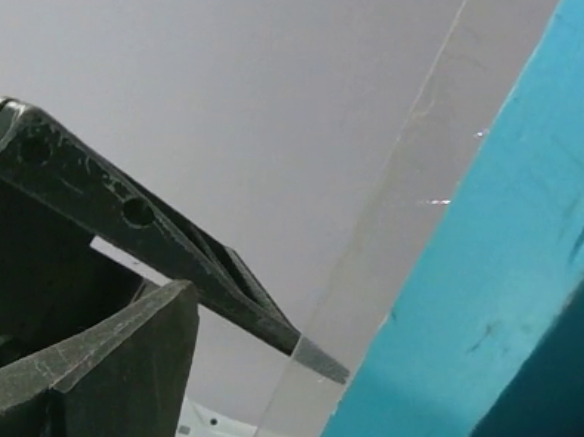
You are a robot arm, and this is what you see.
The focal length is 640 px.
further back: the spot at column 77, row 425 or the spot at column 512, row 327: spot at column 77, row 425
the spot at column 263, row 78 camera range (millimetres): 691
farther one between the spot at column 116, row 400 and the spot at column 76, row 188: spot at column 76, row 188
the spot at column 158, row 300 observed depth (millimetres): 129
